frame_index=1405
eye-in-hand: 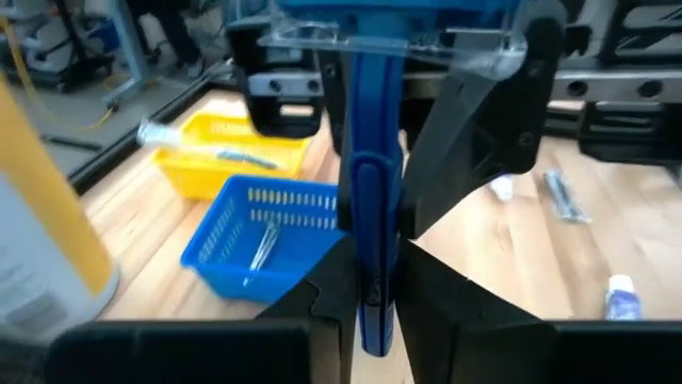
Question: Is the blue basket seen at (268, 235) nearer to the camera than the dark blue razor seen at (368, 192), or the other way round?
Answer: From the camera's viewpoint, the closer of the dark blue razor seen at (368, 192) and the blue basket seen at (268, 235) is the dark blue razor.

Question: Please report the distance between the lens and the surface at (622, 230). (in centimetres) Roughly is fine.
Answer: Relative to the camera, the surface at (622, 230) sits at a depth of 39 cm.

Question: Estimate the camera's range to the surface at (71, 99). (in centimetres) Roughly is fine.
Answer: Seen from the camera, the surface at (71, 99) lies at a depth of 242 cm.

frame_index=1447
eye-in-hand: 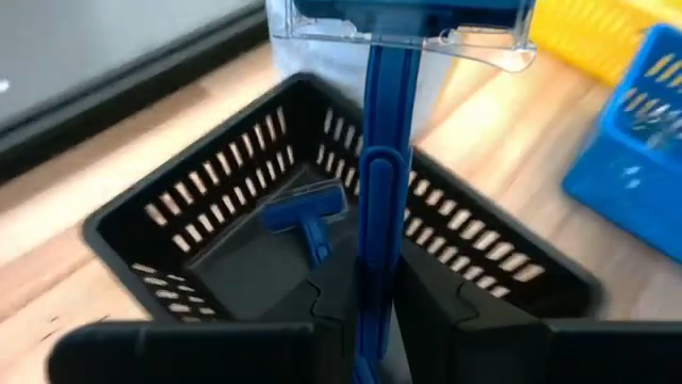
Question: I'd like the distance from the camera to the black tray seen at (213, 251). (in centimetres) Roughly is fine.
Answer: The distance from the camera to the black tray seen at (213, 251) is 17 cm.

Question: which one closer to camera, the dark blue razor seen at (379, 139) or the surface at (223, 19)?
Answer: Between the dark blue razor seen at (379, 139) and the surface at (223, 19), the one more in the foreground is the dark blue razor seen at (379, 139).

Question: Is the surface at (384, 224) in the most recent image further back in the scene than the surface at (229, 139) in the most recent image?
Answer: no

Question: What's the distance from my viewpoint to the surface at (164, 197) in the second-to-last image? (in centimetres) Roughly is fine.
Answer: The surface at (164, 197) in the second-to-last image appears at a camera distance of 39 cm.

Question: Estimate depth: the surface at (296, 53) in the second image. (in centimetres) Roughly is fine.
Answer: The distance from the camera to the surface at (296, 53) in the second image comes out to 16 cm.

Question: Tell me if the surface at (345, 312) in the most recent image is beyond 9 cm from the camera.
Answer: no

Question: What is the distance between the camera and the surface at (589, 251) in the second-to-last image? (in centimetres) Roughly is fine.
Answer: From the lens, the surface at (589, 251) in the second-to-last image is about 36 cm away.

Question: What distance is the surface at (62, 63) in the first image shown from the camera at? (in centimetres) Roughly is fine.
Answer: The estimated depth of the surface at (62, 63) in the first image shown from the camera is 245 cm.

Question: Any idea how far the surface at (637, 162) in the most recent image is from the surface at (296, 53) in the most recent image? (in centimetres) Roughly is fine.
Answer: The distance from the surface at (637, 162) in the most recent image to the surface at (296, 53) in the most recent image is 17 cm.

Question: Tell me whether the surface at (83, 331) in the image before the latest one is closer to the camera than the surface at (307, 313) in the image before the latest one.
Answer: yes

